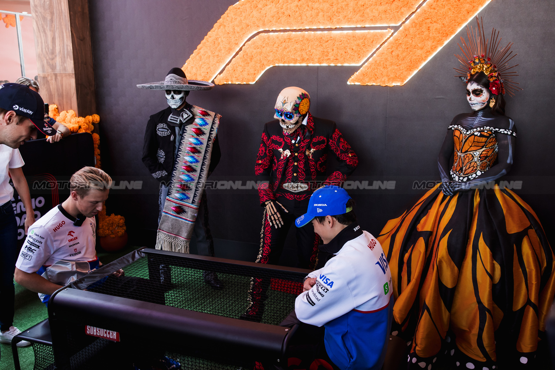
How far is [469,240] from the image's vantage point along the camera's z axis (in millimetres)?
2117

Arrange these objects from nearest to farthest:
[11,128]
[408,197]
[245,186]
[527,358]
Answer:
[11,128]
[527,358]
[408,197]
[245,186]

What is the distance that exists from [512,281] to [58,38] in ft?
13.2

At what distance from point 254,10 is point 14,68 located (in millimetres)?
6074

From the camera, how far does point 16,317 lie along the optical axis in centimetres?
256

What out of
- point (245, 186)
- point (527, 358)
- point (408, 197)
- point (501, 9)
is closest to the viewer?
point (527, 358)

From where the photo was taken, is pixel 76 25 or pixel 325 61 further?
pixel 76 25

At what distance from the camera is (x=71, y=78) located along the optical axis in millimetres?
3570

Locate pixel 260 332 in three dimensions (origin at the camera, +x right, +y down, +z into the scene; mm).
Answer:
(-50, 449, 1187)

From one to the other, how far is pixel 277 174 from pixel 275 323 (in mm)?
1078

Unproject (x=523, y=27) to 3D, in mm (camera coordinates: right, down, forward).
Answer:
(1504, -965, 2383)

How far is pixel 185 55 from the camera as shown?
3.35 m

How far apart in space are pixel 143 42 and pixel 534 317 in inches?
138

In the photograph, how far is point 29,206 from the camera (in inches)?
89.4

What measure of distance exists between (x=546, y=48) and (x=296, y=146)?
1.62 meters

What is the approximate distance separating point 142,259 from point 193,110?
54.9 inches

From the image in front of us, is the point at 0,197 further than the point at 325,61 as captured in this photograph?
No

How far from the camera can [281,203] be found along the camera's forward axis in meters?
2.57

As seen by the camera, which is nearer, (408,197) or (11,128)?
(11,128)

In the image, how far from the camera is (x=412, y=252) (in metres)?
2.25

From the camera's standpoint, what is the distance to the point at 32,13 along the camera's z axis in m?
3.60

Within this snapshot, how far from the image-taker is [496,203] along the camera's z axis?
217 cm

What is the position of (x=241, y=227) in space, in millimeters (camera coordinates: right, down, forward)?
(-323, 380, 3488)
